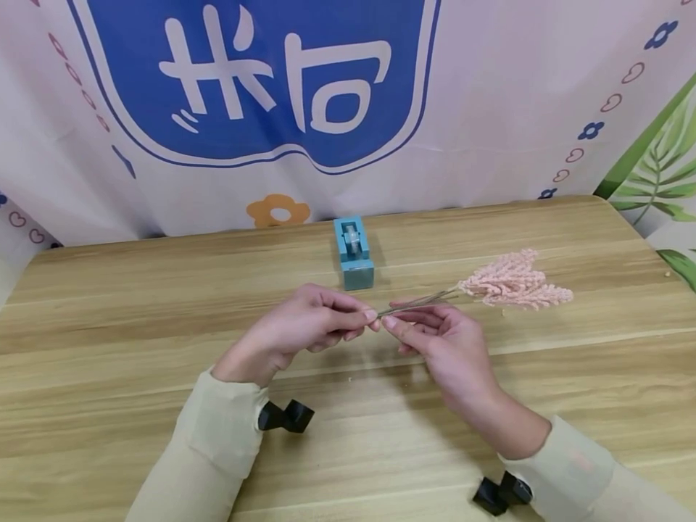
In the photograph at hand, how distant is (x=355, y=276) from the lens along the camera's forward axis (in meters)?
0.482

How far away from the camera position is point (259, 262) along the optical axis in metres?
0.556

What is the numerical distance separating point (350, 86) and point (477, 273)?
10.74 inches

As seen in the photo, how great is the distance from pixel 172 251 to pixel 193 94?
11.42 inches

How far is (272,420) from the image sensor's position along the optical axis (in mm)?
306

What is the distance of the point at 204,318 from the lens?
0.488 m

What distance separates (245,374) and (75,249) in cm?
49.4

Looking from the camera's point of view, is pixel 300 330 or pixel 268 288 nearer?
pixel 300 330

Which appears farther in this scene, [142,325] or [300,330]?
[142,325]

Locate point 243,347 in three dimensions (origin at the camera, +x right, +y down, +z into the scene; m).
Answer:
(-0.091, 0.083, 0.301)

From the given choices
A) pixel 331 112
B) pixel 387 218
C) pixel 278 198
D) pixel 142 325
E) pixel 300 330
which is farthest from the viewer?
pixel 387 218

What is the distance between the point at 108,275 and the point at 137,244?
0.078 m

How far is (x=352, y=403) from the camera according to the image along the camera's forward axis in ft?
1.346

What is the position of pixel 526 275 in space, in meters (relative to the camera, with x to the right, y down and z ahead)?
(0.184, 0.017, 0.362)

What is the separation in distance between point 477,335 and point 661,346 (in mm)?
297

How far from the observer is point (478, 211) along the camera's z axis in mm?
623

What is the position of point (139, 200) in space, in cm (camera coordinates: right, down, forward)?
(-32.3, -10.4, 53.7)

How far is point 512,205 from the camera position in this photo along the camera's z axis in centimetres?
62.7

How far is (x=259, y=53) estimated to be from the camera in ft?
1.254

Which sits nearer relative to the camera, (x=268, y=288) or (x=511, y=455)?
(x=511, y=455)

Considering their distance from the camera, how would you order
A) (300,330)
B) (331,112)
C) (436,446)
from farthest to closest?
(331,112)
(436,446)
(300,330)

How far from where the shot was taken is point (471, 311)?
1.614 feet

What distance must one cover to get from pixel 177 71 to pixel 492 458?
56.7 centimetres
